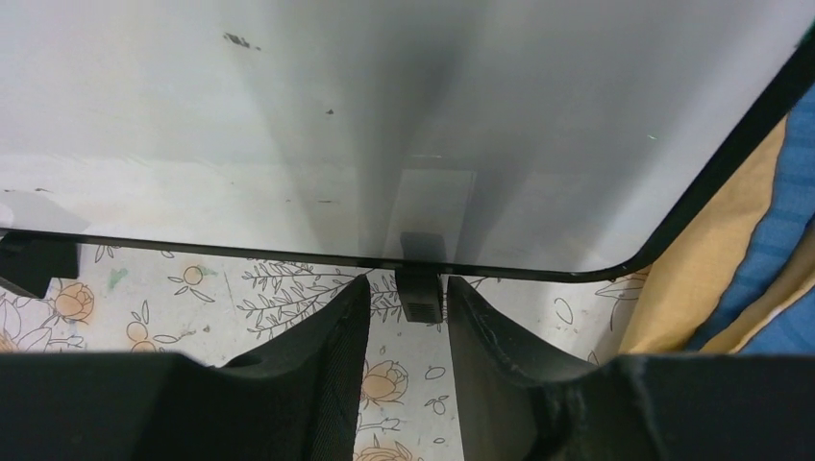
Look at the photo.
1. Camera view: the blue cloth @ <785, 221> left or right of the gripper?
right
